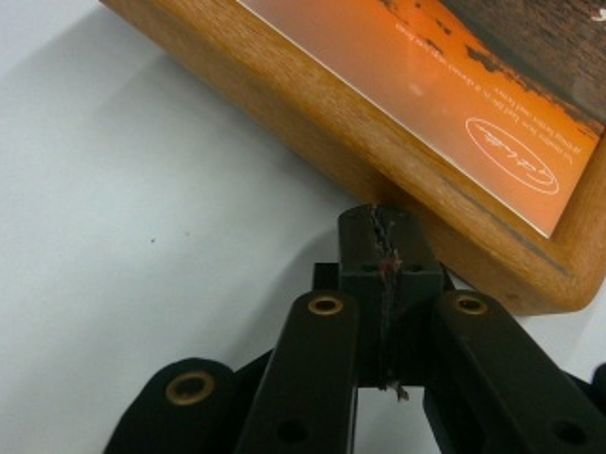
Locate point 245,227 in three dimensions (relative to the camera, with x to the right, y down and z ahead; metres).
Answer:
(-0.017, 0.000, 0.123)

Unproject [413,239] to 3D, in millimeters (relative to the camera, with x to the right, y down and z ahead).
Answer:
(23, 2, 82)

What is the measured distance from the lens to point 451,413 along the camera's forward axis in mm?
66

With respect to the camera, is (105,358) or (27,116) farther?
(27,116)

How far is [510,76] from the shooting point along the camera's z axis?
110 millimetres

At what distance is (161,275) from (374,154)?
6.8cm

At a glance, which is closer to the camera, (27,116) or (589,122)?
(589,122)

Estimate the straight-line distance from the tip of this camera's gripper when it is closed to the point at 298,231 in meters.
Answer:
0.023

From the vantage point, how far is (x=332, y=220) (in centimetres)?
12.2

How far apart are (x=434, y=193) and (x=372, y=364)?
41 mm

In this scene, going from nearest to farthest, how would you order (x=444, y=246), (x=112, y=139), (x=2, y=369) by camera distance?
(x=444, y=246), (x=2, y=369), (x=112, y=139)

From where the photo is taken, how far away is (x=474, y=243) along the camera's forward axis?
0.095m

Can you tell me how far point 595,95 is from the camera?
11.1 cm

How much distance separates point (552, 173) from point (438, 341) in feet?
0.210

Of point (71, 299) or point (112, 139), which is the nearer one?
point (71, 299)

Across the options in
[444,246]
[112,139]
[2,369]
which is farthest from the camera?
[112,139]

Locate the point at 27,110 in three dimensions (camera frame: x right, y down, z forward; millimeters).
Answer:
(-93, -40, 147)

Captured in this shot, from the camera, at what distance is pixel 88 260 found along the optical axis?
0.402 feet

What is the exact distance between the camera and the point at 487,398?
5.3cm

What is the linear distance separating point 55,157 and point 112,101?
0.087 feet

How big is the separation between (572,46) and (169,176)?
0.128m

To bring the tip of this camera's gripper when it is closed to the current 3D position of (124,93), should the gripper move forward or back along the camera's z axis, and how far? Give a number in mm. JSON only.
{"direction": "forward", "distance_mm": 35}

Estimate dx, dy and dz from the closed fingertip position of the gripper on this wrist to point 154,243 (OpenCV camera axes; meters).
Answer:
(-0.062, -0.003, 0.011)

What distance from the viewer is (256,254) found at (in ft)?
0.391

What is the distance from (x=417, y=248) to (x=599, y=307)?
0.219 feet

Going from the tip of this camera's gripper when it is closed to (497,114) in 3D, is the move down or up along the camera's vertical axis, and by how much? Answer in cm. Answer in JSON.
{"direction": "up", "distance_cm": 3.8}

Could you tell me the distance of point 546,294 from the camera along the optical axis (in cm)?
9.3
